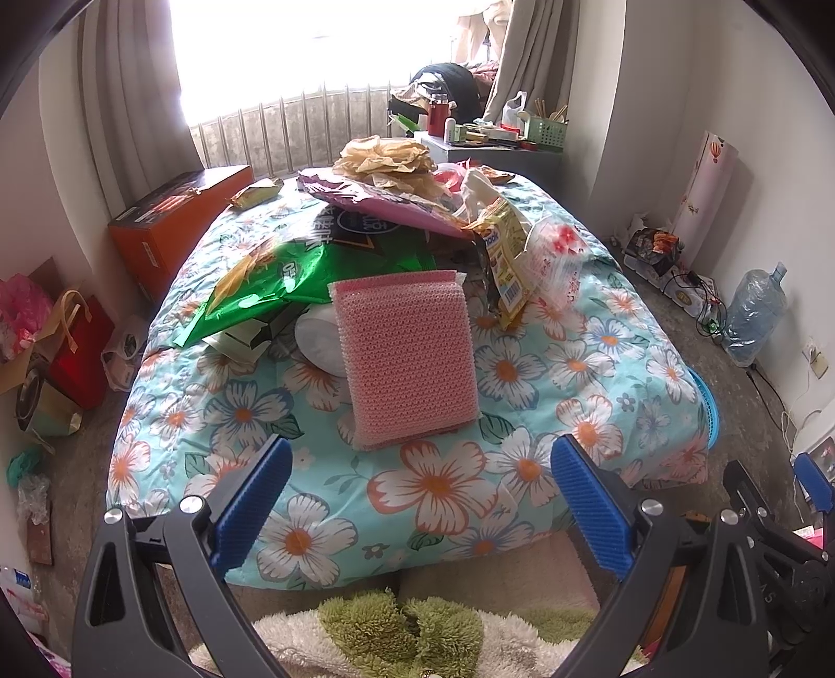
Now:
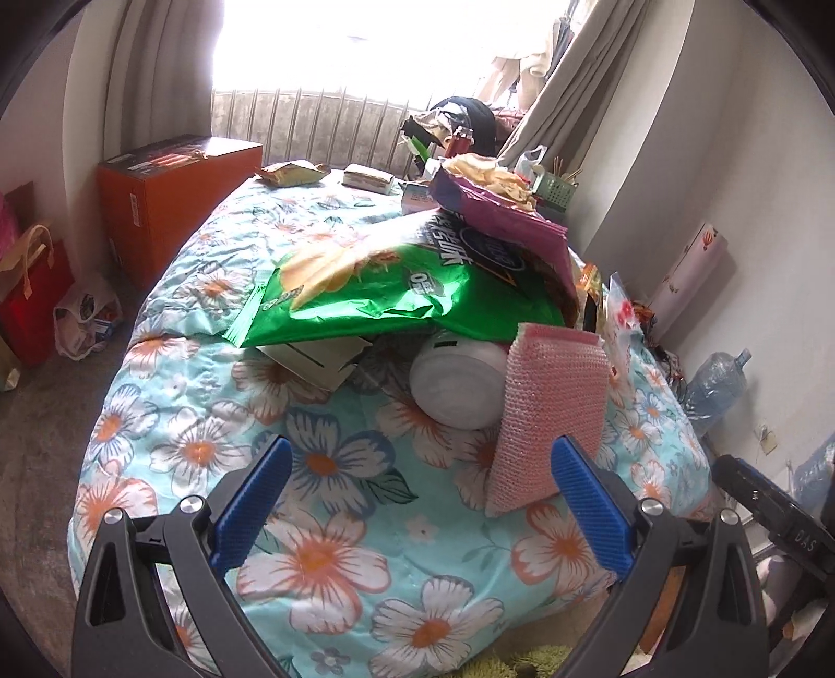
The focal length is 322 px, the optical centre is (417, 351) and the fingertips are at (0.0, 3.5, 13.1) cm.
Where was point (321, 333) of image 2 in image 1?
[220, 325]
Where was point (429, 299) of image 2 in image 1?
[288, 281]
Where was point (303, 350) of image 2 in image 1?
[238, 338]
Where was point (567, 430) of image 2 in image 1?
[401, 366]
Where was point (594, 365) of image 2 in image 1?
[428, 301]
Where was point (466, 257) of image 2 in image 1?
[327, 238]
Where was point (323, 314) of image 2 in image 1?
[221, 312]
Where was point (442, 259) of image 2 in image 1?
[306, 246]
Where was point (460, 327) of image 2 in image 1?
[304, 298]
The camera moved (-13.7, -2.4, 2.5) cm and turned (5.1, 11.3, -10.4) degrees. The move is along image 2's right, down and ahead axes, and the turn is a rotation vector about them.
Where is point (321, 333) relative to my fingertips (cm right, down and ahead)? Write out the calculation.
In image 1: (220, 325)
Lens distortion: too large to triangulate
Estimated depth ≈ 16.5 cm
Right of the camera ≈ -5.1 cm
Down from the camera ≈ -1.0 cm
From the fingertips = (right, down, depth) − fingertips = (-5.1, -1.0, 16.5) − (0.0, 3.5, 13.1) = (-5.1, -4.5, 3.4) cm
Between the fingers? no
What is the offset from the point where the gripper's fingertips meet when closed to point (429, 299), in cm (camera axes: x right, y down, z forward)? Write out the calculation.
In image 1: (288, 281)
Lens distortion: small
Without the rotation = (288, 281) rotated by (-5.1, -11.3, 10.4) degrees = (225, 275)
Disparity in x = 225 − 429 = -204 px
Pixels from centre = 225 − 417 = -192 px
Depth = (focal length × move right − pixels from centre × move ahead) / disparity = (322 × (-13.7) − (-192) × 2.5) / (-204) = (-4411.4 − (-480)) / (-204) = -3931.4 / (-204) = 19.3 cm
Right of the camera = (x − centre x) × depth / focal length = (429 − 417) × 19.3 / 322 = 0.7 cm
Down from the camera = (y − centre y) × depth / focal length = (299 − 351) × 19.3 / 322 = -3.1 cm
From the fingertips = (right, down, depth) − fingertips = (0.7, -3.1, 19.3) − (0.0, 3.5, 13.1) = (0.7, -6.6, 6.2) cm
Between the fingers? no
